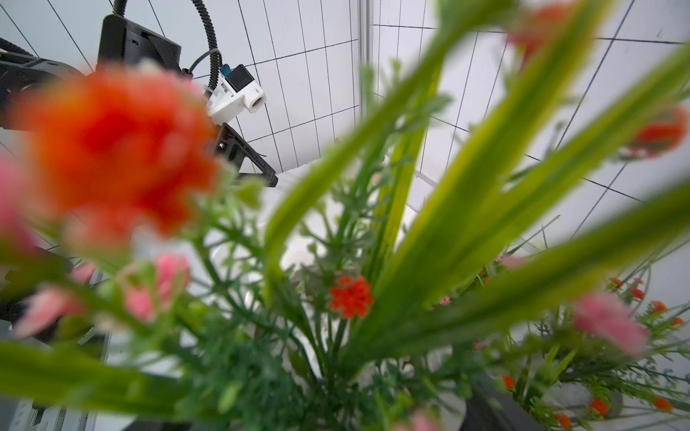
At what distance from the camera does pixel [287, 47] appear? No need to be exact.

0.60 m

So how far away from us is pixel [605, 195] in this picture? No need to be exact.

0.34 m

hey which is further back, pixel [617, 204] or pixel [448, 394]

Pixel [617, 204]

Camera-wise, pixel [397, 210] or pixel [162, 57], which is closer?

Pixel [397, 210]

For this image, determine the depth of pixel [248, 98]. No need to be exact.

0.32 m

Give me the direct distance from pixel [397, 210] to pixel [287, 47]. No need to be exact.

0.68 m

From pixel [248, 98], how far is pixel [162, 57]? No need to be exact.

0.10 m

